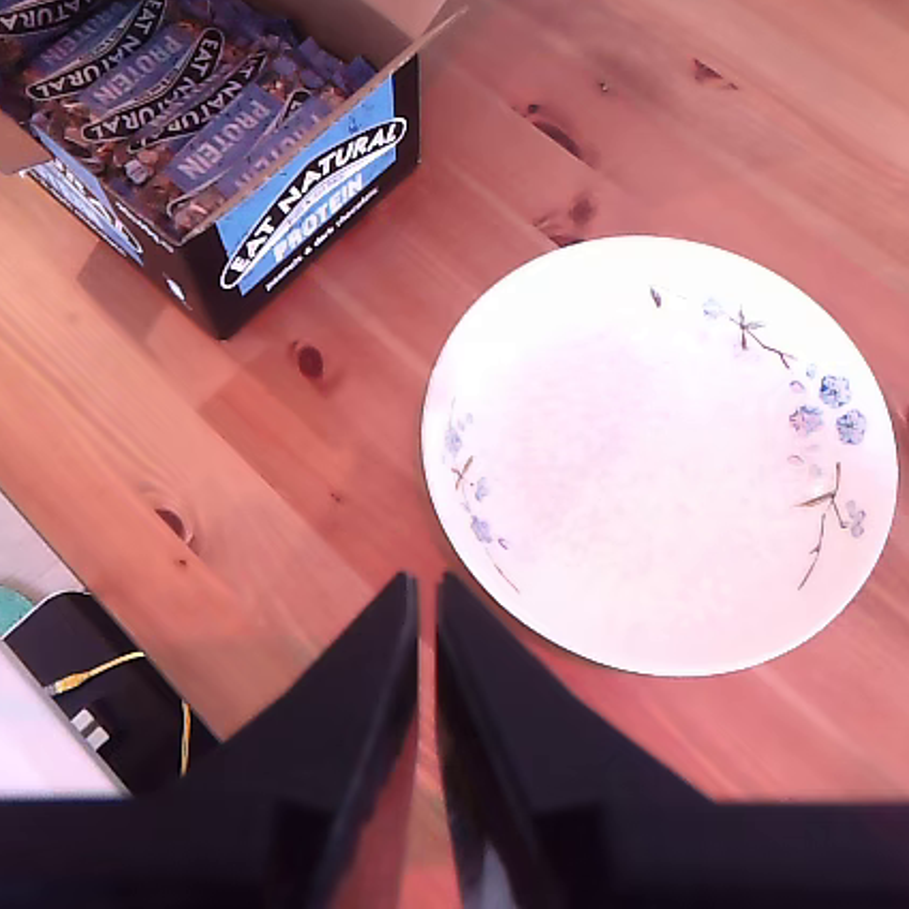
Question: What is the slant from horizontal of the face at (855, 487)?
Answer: approximately 48°

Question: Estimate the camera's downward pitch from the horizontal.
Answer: approximately 69°

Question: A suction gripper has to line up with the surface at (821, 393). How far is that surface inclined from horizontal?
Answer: approximately 37°

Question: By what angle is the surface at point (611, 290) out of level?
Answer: approximately 31°

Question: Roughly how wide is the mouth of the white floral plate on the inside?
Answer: approximately 0.18 m

